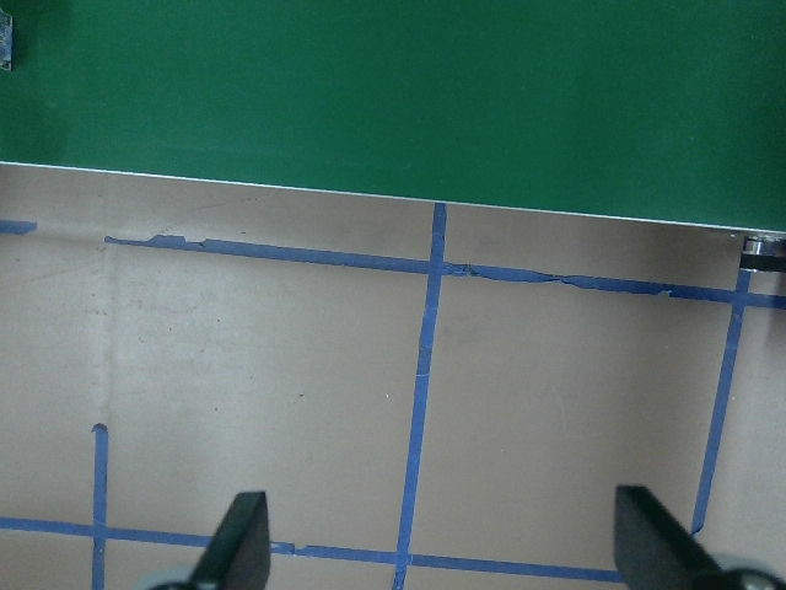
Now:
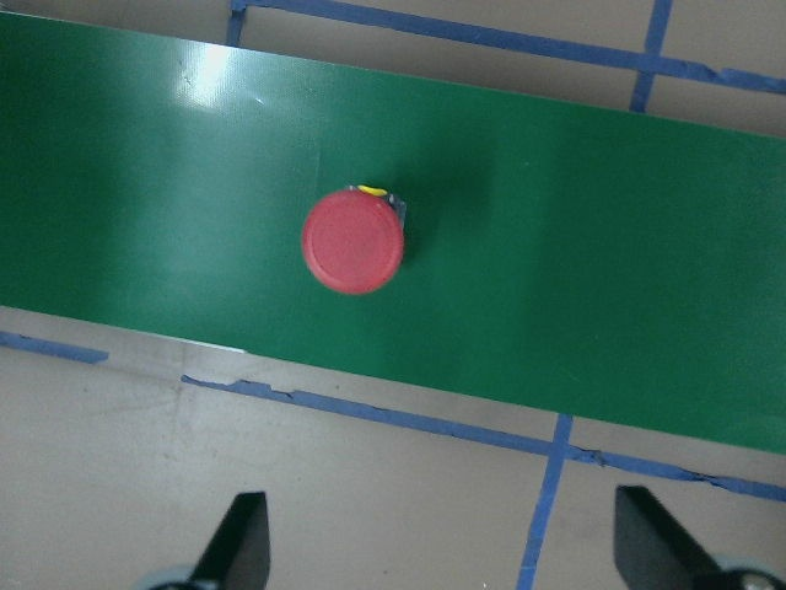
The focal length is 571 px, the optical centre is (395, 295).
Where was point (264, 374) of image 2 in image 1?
[178, 227]
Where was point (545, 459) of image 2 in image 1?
[426, 276]
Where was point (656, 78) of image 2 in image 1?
out of view
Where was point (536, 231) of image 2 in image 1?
[377, 48]
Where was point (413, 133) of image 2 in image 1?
out of view
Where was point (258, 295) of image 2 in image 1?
[156, 123]
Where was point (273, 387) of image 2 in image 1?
[187, 239]
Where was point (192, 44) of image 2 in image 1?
out of view
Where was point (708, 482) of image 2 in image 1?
[560, 281]
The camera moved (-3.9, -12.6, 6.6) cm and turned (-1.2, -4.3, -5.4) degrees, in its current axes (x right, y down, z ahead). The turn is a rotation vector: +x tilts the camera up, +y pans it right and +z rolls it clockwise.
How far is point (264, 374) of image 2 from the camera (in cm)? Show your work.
In image 1: (178, 227)
Lens distortion: small
With the camera's turn undone = (178, 227) rotated by (1.2, 4.3, 5.4) degrees = (233, 199)
Shift in y = 199 - 374 = -175 px
Pixels from centre = 199 - 295 = -96 px
Depth = (focal length × move down - pixels from centre × move ahead) / shift = (571 × (-12.6) - (-96) × 6.6) / (-175) = (-7194.6 - (-633.6)) / (-175) = -6561 / (-175) = 37.5 cm
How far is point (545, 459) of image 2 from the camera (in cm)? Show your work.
In image 1: (426, 276)
Lens distortion: small
With the camera's turn undone = (426, 276) rotated by (1.2, 4.3, 5.4) degrees = (471, 269)
Shift in y = 269 - 459 = -190 px
Pixels from centre = 269 - 295 = -26 px
Depth = (focal length × move down - pixels from centre × move ahead) / shift = (571 × (-12.6) - (-26) × 6.6) / (-190) = (-7194.6 - (-171.6)) / (-190) = -7023 / (-190) = 37.0 cm
